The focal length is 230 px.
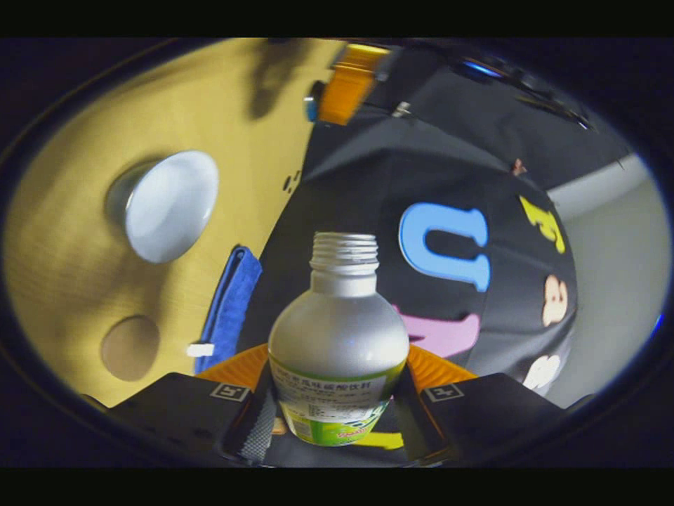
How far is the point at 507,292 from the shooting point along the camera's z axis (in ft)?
1.739

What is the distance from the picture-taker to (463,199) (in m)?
0.554

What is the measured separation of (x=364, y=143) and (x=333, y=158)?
10.0 centimetres

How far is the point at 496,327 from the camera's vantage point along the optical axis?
0.524 meters

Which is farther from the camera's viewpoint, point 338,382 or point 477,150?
point 477,150

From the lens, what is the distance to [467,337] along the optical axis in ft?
1.654

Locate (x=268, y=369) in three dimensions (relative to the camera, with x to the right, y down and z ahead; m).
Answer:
(-0.034, 0.066, 0.094)

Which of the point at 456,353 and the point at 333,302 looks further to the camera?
the point at 456,353

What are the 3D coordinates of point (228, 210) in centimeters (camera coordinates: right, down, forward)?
(-16.1, -7.3, 29.9)

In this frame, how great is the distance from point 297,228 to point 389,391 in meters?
0.560

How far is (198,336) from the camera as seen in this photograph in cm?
28.5

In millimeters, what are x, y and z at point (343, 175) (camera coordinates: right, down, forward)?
(18, -242, 579)

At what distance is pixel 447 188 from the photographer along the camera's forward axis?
0.551 m

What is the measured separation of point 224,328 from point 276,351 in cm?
37.2

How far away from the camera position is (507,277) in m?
0.524

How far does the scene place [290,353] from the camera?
0.081 metres

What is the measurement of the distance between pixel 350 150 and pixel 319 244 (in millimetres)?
564

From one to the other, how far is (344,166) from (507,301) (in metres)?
0.672

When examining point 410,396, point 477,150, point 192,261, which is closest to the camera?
point 410,396

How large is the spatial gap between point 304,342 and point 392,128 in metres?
0.635

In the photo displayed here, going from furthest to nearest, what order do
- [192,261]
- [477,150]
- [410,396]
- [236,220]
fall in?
1. [477,150]
2. [236,220]
3. [192,261]
4. [410,396]

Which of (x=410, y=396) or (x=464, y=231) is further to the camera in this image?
(x=464, y=231)

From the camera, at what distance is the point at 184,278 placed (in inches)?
8.87
